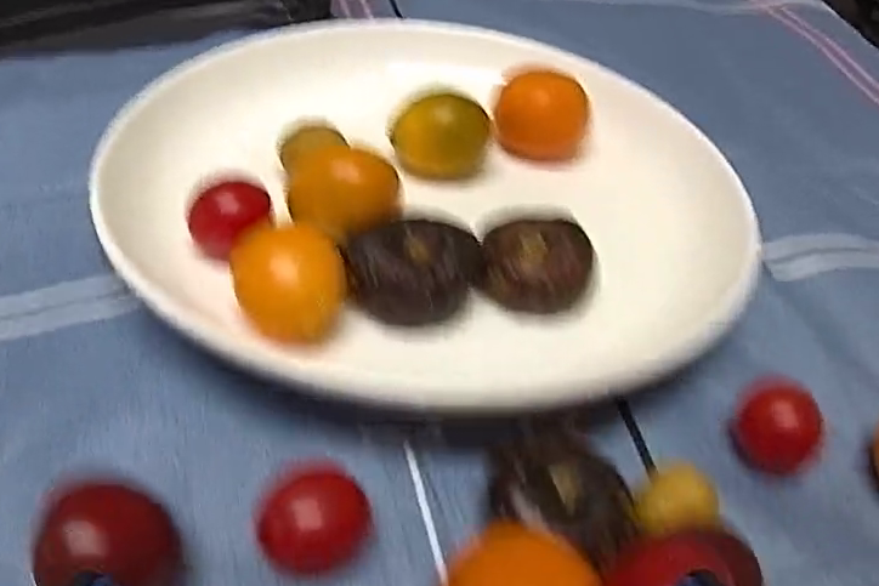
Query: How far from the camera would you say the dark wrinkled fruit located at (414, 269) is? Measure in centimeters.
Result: roughly 23.5 centimeters
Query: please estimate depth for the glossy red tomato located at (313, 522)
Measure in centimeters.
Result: roughly 18.3 centimeters
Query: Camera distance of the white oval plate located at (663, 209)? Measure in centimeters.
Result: roughly 30.0 centimeters
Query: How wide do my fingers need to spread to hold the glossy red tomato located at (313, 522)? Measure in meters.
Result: roughly 0.029 meters
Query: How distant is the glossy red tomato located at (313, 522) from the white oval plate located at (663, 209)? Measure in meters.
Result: roughly 0.209 meters
